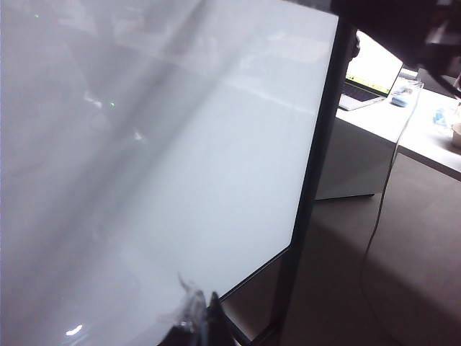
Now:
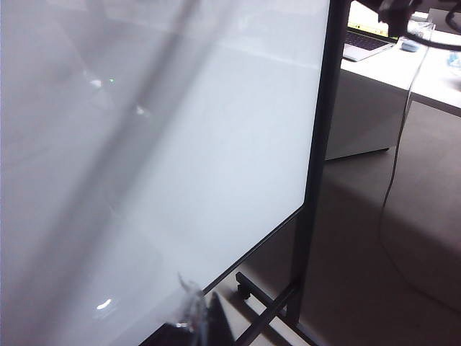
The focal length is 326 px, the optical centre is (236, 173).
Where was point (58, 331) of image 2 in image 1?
out of view
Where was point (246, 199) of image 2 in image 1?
[235, 236]
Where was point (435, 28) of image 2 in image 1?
[423, 86]
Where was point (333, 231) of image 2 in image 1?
[316, 273]
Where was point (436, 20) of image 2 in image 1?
[425, 79]
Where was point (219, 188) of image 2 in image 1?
[210, 224]
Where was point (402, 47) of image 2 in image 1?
[392, 102]
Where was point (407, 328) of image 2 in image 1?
out of view
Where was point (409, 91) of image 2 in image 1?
[396, 144]
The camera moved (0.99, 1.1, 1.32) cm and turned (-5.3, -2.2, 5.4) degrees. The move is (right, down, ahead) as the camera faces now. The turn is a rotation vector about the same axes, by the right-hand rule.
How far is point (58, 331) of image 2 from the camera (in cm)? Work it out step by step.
Match in image 1: out of view, so can't triangulate
Depth by eye ≈ 37.6 cm
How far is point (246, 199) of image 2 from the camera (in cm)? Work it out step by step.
Match in image 1: (235, 236)
Lens distortion: small
Without the rotation = (235, 236) rotated by (5.3, 2.2, -5.4) degrees = (252, 204)
Shift in x = 252 - 246 = 6 px, too small to triangulate
Depth by eye ≈ 54.2 cm
